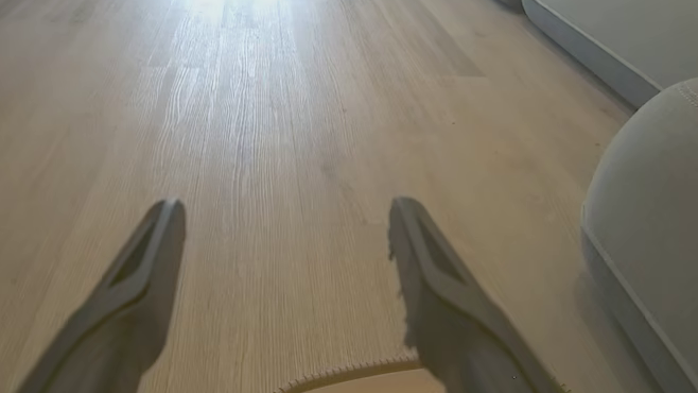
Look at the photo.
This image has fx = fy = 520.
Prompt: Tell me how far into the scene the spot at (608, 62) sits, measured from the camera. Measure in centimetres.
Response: 129.1 cm.

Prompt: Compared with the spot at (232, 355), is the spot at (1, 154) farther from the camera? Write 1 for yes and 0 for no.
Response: 1

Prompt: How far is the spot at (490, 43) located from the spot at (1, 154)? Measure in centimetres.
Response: 131.5 cm.

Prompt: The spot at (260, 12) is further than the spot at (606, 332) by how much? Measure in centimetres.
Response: 84.5 cm.

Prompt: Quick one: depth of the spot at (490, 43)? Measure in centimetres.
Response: 157.1 cm.

